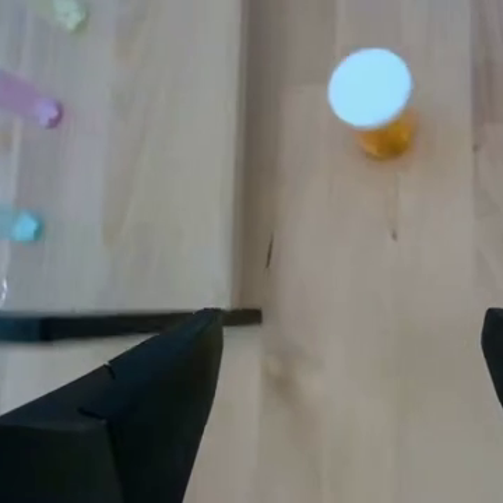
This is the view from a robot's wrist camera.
keeping the gripper still, which horizontal direction in the frame should the white cap at <370, 83> go to line up with it? Left
Considering only down and up in the image, which one backs the gripper off from the white cap at <370, 83>? Down
If the gripper were moved 10 cm forward, would its fingertips stop short of the white cap at <370, 83>? Yep
